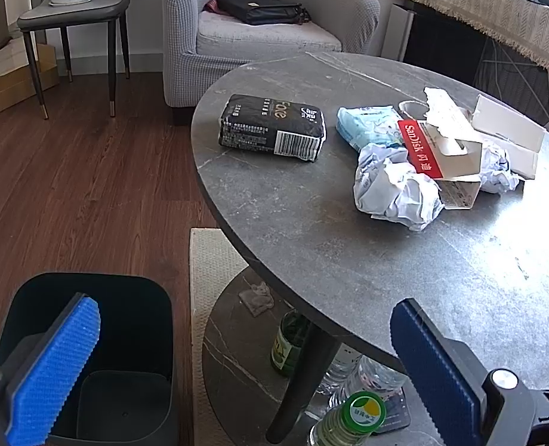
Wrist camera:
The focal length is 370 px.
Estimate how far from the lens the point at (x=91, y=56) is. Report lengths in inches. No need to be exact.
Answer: 59 in.
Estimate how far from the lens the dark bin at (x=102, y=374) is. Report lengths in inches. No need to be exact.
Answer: 23 in.
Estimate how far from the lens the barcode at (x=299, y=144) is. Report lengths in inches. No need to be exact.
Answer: 10 in.
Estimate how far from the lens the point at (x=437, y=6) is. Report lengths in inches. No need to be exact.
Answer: 49 in.
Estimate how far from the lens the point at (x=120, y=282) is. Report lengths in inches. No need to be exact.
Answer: 18 in.
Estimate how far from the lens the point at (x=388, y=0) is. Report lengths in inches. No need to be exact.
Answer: 61 in.
